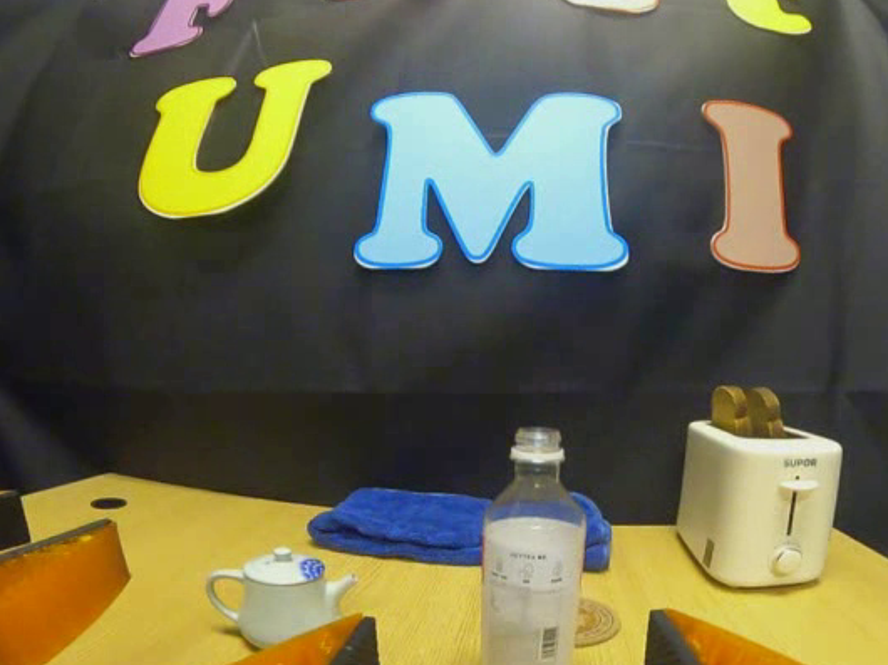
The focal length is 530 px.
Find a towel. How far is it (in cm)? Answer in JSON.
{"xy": [423, 525], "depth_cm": 55.0}
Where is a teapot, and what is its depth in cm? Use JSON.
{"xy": [280, 597], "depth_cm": 30.8}
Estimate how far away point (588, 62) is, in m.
0.65
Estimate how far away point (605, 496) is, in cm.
67.4
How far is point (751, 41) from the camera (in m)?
0.65
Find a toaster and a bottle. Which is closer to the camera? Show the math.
Toaster: at (759, 503), depth ≈ 42.7 cm
Bottle: at (533, 572), depth ≈ 26.2 cm
Compare the depths: 26.2 < 42.7
Answer: bottle
